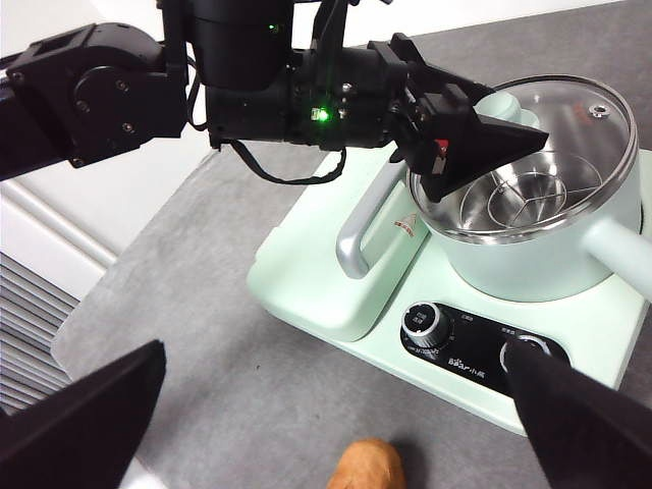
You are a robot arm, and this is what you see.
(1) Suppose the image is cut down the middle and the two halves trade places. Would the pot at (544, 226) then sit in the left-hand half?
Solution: yes
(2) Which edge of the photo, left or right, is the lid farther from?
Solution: left
